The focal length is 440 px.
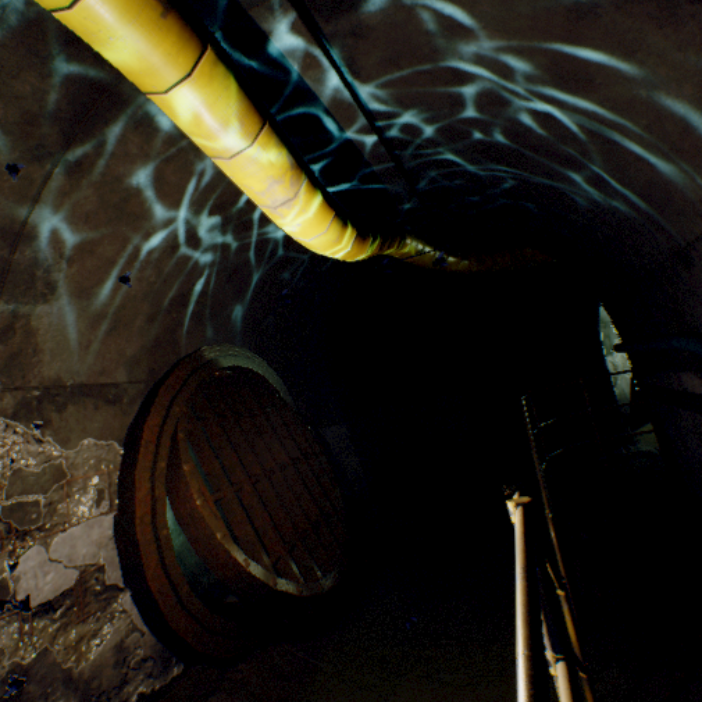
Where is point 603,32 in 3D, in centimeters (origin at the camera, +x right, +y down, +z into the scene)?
(114, -145, 195)

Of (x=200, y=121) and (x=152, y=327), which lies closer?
(x=200, y=121)

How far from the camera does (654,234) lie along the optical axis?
3245 millimetres

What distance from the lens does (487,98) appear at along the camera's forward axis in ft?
9.74

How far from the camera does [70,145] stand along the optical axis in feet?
8.51

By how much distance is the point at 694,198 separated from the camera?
8.17 feet

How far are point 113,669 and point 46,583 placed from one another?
909mm

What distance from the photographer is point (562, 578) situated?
3.29 metres

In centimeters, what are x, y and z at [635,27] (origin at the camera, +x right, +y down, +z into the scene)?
(119, -137, 182)

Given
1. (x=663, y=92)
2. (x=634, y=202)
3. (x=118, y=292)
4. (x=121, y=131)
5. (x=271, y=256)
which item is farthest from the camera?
(x=271, y=256)

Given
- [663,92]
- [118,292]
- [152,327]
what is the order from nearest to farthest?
[663,92], [118,292], [152,327]

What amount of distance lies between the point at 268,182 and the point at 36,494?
2678 millimetres

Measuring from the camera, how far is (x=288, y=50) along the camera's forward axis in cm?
245

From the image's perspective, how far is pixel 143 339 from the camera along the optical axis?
13.1 ft

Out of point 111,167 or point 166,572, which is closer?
point 111,167

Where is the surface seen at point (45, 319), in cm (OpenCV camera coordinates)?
(-220, -24, 310)

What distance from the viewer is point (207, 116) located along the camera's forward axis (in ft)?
6.81

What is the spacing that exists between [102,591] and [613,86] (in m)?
4.70

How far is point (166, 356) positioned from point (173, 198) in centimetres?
157

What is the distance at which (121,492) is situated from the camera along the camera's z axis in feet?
12.0

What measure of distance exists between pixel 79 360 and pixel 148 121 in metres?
1.89

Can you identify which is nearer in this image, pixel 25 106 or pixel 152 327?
pixel 25 106

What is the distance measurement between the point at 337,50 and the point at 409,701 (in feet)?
17.3
